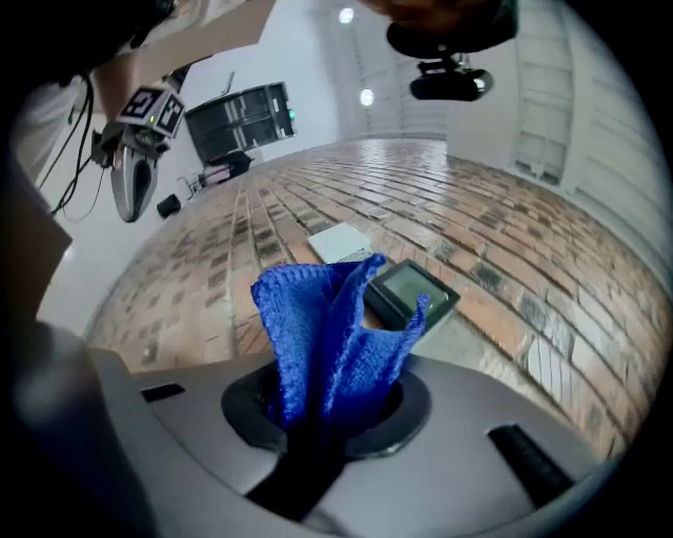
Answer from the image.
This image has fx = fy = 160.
the panel at column 412, row 292 camera distance (mm) = 171
